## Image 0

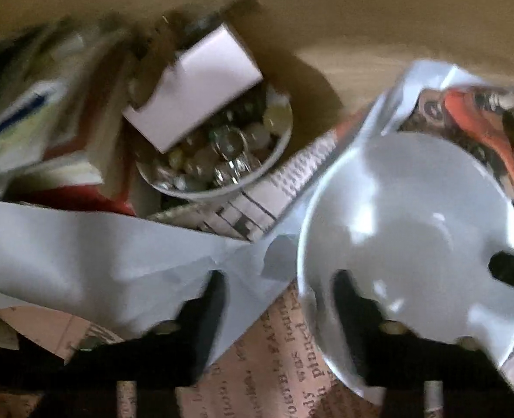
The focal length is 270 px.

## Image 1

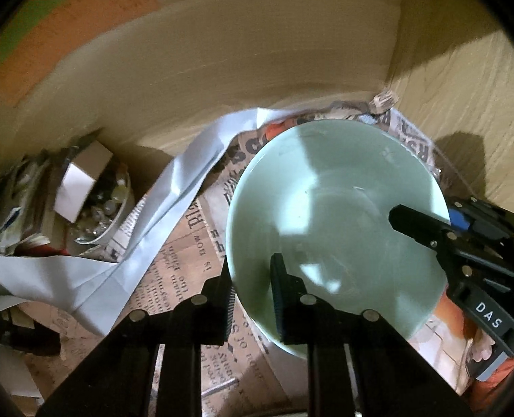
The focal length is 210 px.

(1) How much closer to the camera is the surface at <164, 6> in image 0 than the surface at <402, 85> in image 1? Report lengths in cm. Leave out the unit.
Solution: 8.9
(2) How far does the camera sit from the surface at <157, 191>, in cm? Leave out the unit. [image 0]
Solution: 16.8
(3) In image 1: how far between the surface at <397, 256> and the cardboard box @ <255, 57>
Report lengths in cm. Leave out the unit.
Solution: 23.9
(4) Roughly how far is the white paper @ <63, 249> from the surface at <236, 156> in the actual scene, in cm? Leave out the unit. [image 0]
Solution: 11.0
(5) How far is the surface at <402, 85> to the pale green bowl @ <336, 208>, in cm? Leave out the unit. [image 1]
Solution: 27.0
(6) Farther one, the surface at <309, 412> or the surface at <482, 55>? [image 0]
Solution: surface at <482, 55>
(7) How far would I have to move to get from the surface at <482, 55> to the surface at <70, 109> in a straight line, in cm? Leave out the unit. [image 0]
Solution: 33.9
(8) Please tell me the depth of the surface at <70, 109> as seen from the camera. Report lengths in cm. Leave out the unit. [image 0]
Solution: 9.1
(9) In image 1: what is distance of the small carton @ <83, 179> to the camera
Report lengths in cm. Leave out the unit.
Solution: 14.7
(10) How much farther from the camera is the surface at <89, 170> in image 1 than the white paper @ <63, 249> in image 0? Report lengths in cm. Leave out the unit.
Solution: 3.8
